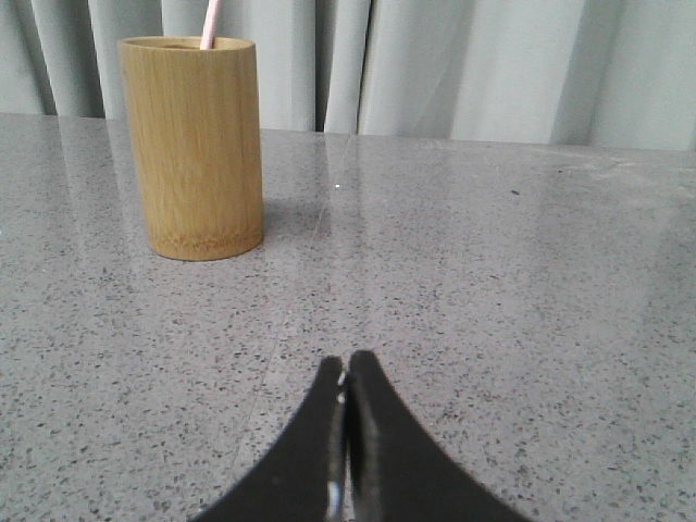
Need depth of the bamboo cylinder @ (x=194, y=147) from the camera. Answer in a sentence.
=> The depth of the bamboo cylinder @ (x=194, y=147) is 30.6 centimeters.
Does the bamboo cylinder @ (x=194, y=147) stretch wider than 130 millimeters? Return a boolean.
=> False
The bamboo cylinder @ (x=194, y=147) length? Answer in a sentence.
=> Lengthwise, the bamboo cylinder @ (x=194, y=147) comes in at around 14.7 centimeters.
